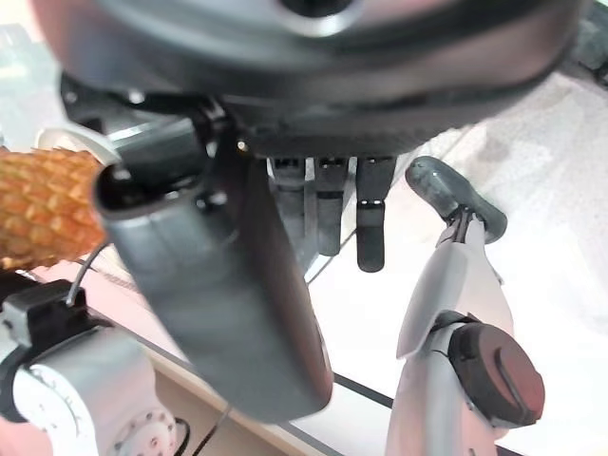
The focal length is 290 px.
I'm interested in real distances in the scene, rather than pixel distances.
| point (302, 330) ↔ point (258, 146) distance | 4 cm. |
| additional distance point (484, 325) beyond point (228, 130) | 19 cm. |
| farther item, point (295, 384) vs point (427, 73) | Point (295, 384). |
